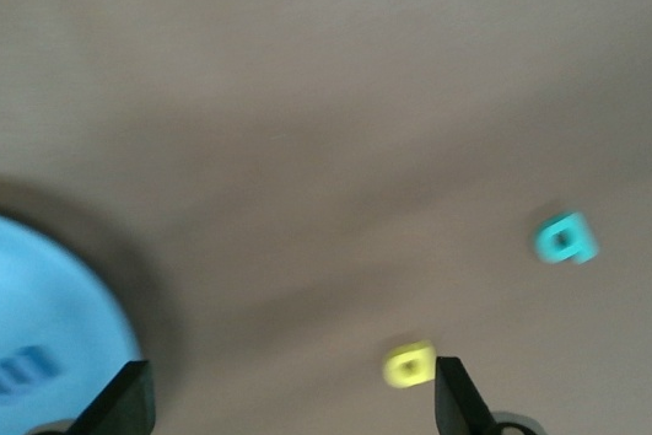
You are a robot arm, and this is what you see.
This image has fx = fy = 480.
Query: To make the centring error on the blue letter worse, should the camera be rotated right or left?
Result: left
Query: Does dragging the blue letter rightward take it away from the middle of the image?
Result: yes
